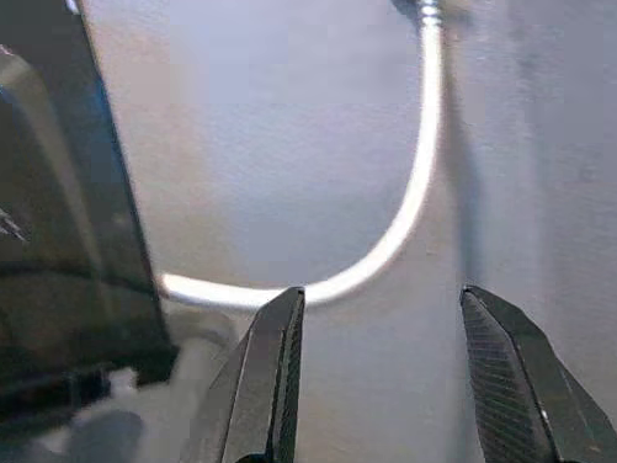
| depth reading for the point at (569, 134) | 0.448 meters |
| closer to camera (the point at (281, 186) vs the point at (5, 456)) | The point at (5, 456) |
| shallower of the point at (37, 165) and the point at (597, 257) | The point at (37, 165) |
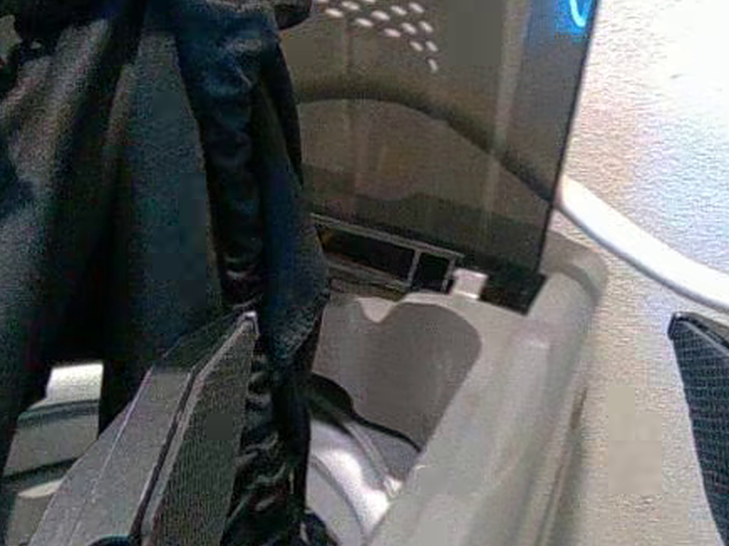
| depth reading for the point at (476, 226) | 0.357 meters |
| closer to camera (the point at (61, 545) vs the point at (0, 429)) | The point at (61, 545) |
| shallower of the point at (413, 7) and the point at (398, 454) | The point at (413, 7) |
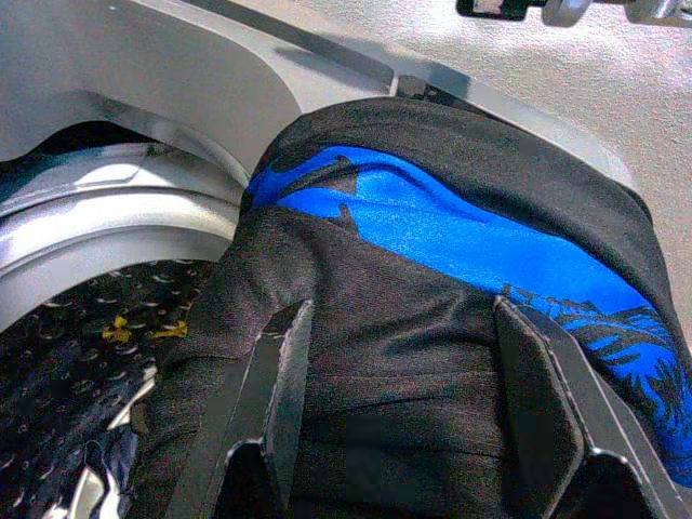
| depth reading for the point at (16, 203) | 0.324 meters |
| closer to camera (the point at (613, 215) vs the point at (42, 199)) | The point at (613, 215) |
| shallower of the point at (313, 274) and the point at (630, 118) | The point at (313, 274) |
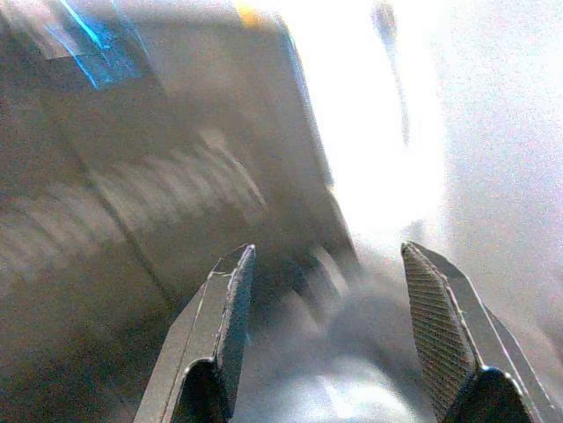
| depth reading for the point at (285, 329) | 0.363 meters |
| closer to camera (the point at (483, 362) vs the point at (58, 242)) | The point at (483, 362) |
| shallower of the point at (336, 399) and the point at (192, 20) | The point at (192, 20) |
